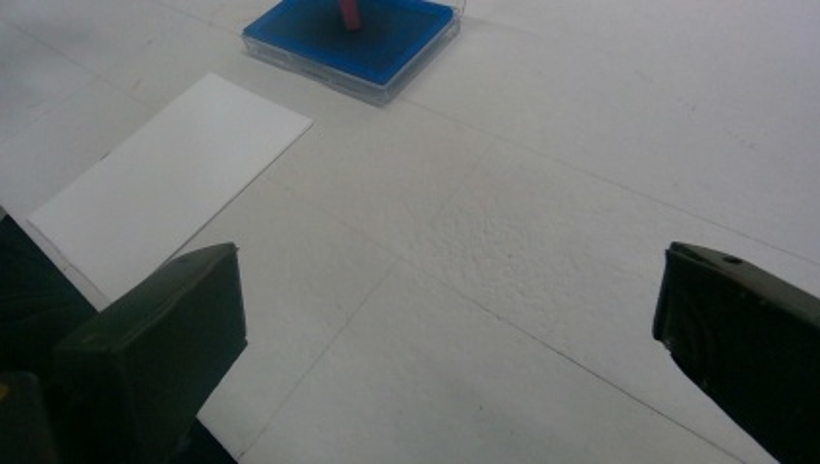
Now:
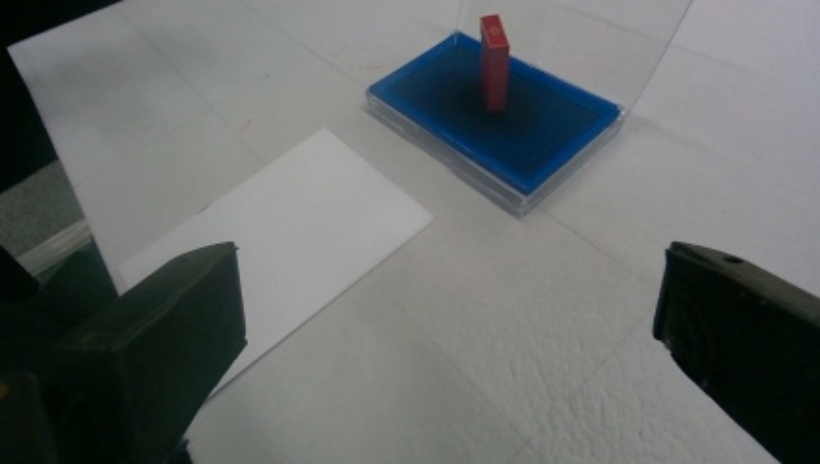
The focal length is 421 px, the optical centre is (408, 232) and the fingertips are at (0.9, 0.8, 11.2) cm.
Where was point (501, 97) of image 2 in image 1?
[356, 17]
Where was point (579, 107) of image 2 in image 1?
[420, 13]
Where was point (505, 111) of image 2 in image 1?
[361, 27]
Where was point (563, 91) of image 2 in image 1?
[406, 4]
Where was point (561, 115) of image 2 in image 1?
[407, 22]
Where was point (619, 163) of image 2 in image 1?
[461, 53]
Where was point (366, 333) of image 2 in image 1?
[264, 215]
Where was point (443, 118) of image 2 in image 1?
[310, 42]
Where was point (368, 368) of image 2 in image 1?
[269, 239]
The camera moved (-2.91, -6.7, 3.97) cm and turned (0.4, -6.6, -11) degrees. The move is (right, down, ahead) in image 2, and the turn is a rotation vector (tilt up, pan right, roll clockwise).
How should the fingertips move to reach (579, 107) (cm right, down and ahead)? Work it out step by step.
In image 1: (420, 13)
Lens distortion: small
With the camera's turn undone = (420, 13) rotated by (-0.4, 6.6, 11) degrees = (511, 24)
Shift in y = 24 − 107 = -83 px
Pixels from centre = 24 − 232 = -208 px
Depth = (focal length × move down − pixels from centre × move ahead) / shift = (421 × (-6.7) − (-208) × 3.97) / (-83) = (-2820.7 − (-825.76)) / (-83) = -1994.94 / (-83) = 24.0 cm
Right of the camera = (x − centre x) × depth / focal length = (579 − 408) × 24.0 / 421 = 9.7 cm
Down from the camera = (y − centre y) × depth / focal length = (107 − 232) × 24.0 / 421 = -7.1 cm
Offset = (right, down, depth) − fingertips = (9.7, -7.1, 24.0) − (0.9, 0.8, 11.2) = (8.8, -7.9, 12.8) cm
Between the fingers? no
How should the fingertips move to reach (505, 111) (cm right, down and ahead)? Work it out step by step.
In image 1: (361, 27)
Lens distortion: small
With the camera's turn undone = (361, 27) rotated by (-0.4, 6.6, 11) degrees = (449, 30)
Shift in y = 30 − 111 = -81 px
Pixels from centre = 30 − 232 = -202 px
Depth = (focal length × move down − pixels from centre × move ahead) / shift = (421 × (-6.7) − (-202) × 3.97) / (-81) = (-2820.7 − (-801.94)) / (-81) = -2018.76 / (-81) = 24.9 cm
Right of the camera = (x − centre x) × depth / focal length = (505 − 408) × 24.9 / 421 = 5.7 cm
Down from the camera = (y − centre y) × depth / focal length = (111 − 232) × 24.9 / 421 = -7.2 cm
Offset = (right, down, depth) − fingertips = (5.7, -7.2, 24.9) − (0.9, 0.8, 11.2) = (4.8, -8.0, 13.7) cm
Between the fingers? no
